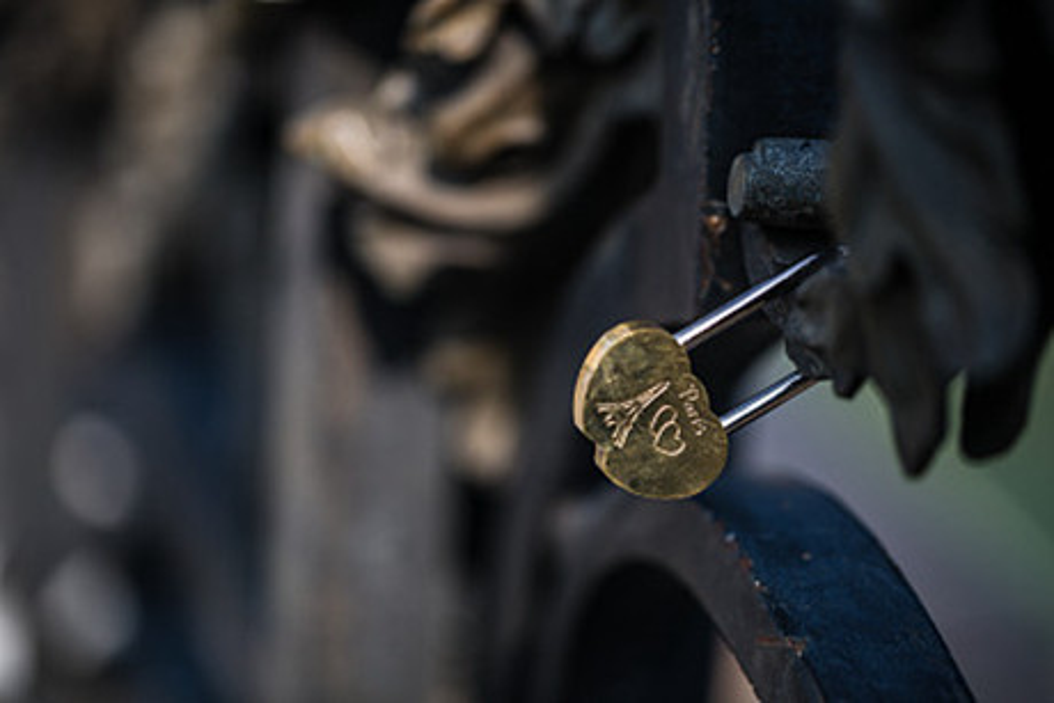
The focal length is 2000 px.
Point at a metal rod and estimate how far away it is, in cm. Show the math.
Position in the image: (745, 303)
Endpoints: (679, 342), (823, 257)
Apparent size = √((823 - 679)² + (342 - 257)²) = 167 px
True size ≈ 3.5 cm
Distance = focal length × true size / apparent size = 2000 × 3.5 / 167 = 41.9 cm
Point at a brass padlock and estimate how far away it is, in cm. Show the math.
Position in the image: (670, 399)
Endpoints: (599, 465), (823, 255)
Apparent size = √((823 - 599)² + (465 - 255)²) = 307 px
True size ≈ 6.3 cm
Distance = focal length × true size / apparent size = 2000 × 6.3 / 307 = 41.0 cm
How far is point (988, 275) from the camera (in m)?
0.33
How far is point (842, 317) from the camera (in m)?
0.37
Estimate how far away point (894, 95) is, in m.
0.34
